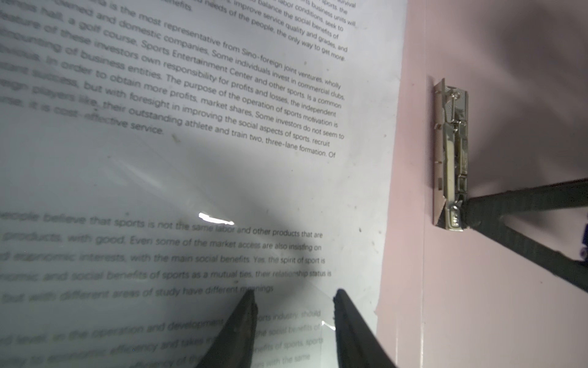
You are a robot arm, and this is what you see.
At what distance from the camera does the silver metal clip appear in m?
Approx. 0.141 m.
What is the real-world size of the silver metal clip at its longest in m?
Approx. 0.096 m.
